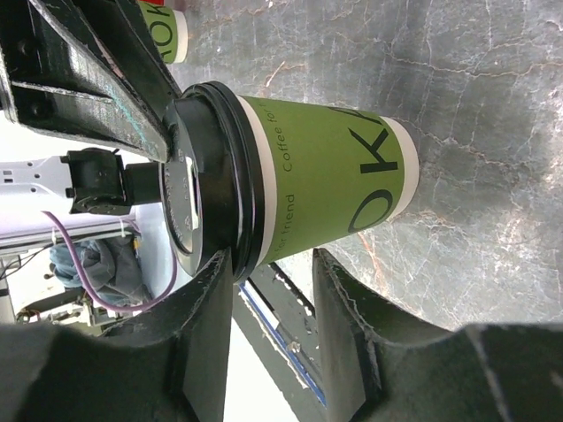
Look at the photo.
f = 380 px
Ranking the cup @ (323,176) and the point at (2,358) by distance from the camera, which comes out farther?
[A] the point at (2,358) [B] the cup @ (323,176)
[B] the cup @ (323,176)
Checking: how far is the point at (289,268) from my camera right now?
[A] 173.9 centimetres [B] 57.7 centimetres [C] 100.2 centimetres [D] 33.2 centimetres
[D] 33.2 centimetres
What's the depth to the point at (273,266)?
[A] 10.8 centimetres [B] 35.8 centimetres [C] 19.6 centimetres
[B] 35.8 centimetres
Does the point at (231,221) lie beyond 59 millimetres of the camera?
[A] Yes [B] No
[A] Yes
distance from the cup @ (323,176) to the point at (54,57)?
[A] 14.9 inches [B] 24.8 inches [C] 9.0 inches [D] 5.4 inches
[D] 5.4 inches
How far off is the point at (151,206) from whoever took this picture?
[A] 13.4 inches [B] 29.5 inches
[B] 29.5 inches
